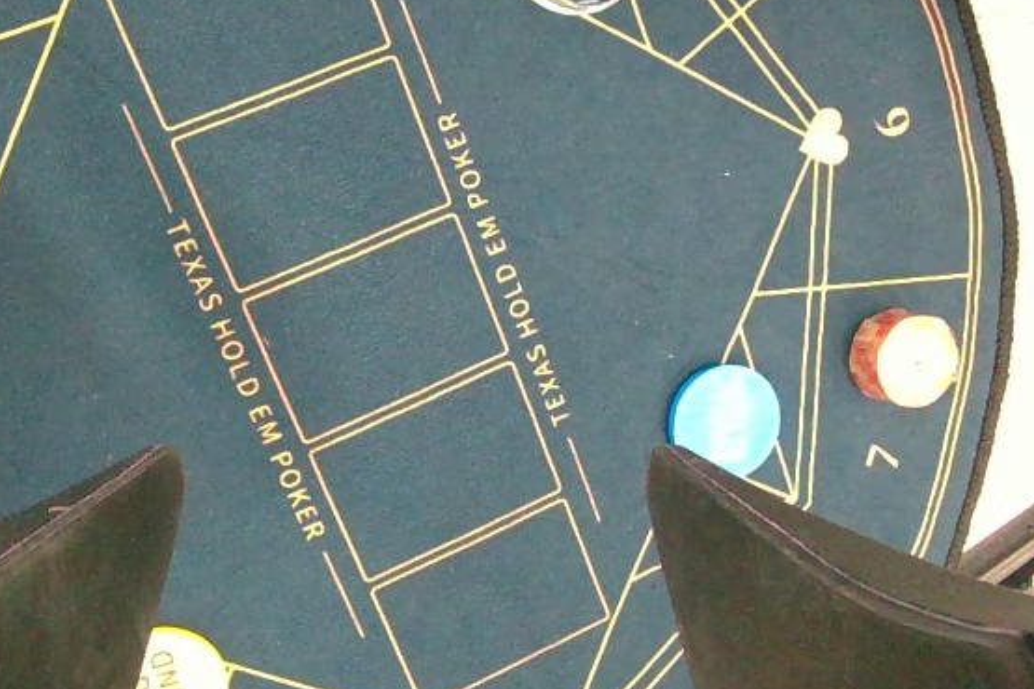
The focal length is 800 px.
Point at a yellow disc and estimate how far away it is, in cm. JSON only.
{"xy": [917, 358], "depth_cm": 34.1}
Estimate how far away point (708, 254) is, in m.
0.335
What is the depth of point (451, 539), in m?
0.327
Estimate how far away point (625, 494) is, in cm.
34.0
